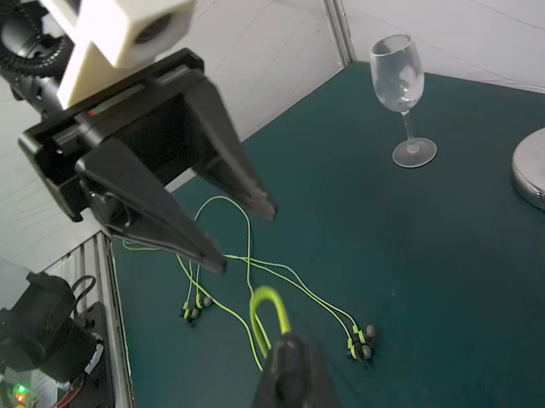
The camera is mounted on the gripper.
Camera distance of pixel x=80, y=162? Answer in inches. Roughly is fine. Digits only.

7

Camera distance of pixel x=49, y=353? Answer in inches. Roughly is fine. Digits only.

18

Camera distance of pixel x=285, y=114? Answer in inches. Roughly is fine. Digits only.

33

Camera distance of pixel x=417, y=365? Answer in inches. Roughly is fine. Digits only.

14

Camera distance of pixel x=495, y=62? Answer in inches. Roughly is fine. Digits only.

23

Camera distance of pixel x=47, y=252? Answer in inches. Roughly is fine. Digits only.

30

